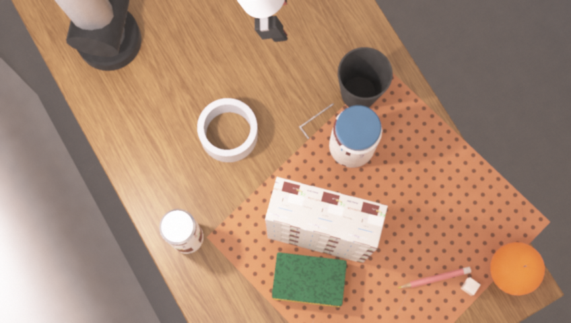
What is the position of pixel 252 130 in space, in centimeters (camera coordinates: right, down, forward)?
(-5.2, -5.0, 134.8)

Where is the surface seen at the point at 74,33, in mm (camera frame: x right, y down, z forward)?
(-325, -196, 1297)

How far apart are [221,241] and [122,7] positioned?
403 millimetres

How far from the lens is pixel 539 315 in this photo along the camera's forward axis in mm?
2169

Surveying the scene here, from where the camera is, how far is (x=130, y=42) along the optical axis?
1392 mm

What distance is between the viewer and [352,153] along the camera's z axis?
1.279 meters

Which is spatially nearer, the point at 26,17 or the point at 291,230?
the point at 291,230

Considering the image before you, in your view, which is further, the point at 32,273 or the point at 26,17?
the point at 26,17

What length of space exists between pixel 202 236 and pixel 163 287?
0.887 metres

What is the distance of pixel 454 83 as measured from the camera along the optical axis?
229.8 centimetres

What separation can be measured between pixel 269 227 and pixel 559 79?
1.369 metres

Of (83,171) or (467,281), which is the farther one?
(83,171)

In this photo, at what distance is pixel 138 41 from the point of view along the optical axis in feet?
4.591

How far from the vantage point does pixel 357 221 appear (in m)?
1.148

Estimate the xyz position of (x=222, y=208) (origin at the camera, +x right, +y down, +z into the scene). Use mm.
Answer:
(-102, 76, 1370)

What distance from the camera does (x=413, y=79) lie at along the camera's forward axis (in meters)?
1.417

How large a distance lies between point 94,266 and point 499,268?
0.789 meters

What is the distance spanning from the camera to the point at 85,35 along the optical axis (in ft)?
4.234

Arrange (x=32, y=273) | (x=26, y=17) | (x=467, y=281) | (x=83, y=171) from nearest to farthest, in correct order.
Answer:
(x=32, y=273) < (x=467, y=281) < (x=26, y=17) < (x=83, y=171)

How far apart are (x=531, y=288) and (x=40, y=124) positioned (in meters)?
1.239

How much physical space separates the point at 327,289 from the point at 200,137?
0.312 m

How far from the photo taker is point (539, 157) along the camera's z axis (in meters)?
2.257

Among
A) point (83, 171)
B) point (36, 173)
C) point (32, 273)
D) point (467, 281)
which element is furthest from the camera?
point (83, 171)
